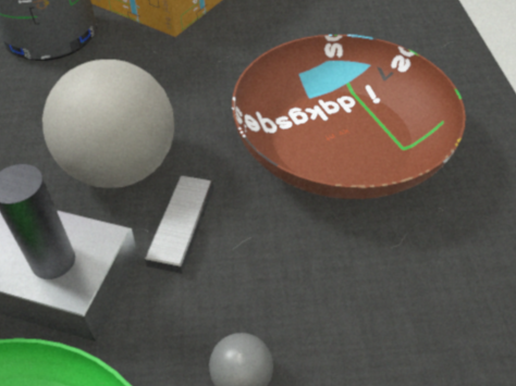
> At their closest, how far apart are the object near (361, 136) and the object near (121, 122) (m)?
~0.03 m
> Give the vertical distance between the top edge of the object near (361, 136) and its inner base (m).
~0.03 m
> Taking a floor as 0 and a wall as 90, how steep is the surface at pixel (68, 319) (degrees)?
~90°
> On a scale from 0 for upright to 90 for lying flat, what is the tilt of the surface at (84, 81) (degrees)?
~79°
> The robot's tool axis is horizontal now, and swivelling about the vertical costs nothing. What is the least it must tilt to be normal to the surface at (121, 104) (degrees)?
~53°
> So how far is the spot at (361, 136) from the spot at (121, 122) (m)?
~0.14 m
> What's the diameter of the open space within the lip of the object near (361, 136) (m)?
~0.12 m
